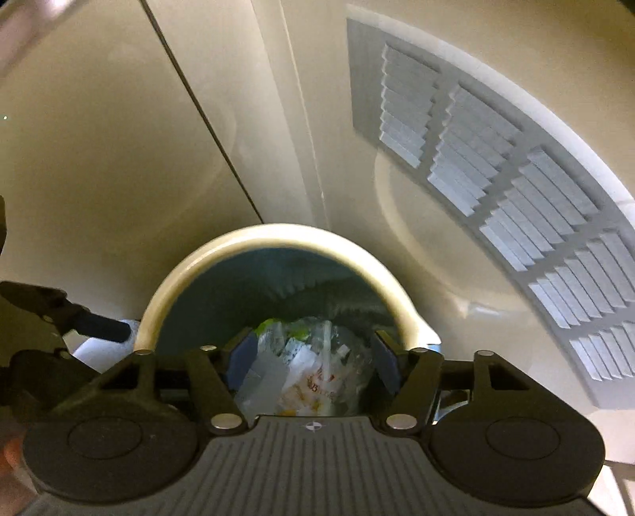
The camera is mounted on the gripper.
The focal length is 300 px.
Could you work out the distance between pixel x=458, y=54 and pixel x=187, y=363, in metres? My estimate is 0.139 metres.
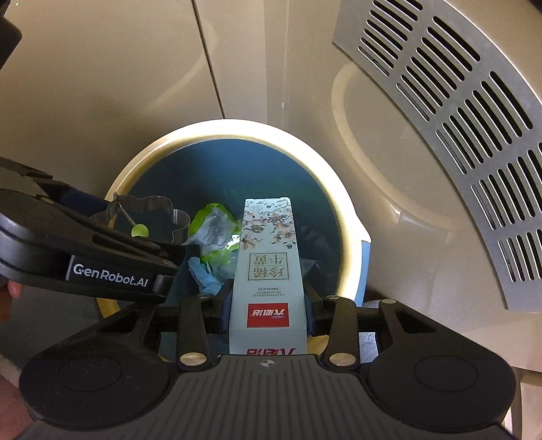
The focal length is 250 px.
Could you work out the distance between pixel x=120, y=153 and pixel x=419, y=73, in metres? My estimate is 0.324 metres.
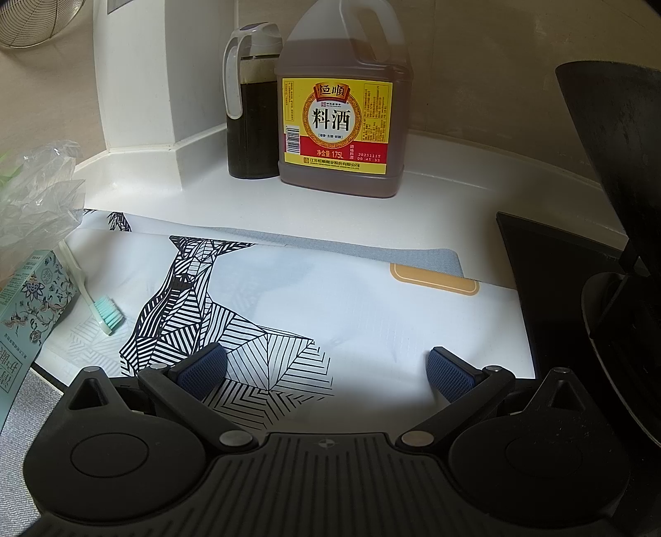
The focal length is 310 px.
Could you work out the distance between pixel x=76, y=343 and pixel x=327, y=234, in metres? My estimate is 0.215 metres.
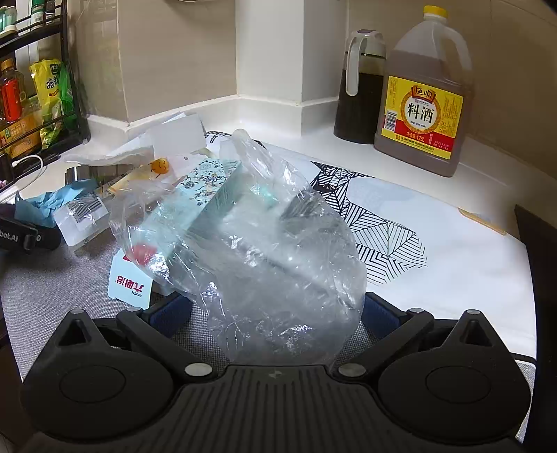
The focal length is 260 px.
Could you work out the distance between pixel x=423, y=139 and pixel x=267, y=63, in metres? My estimate is 0.281 metres.
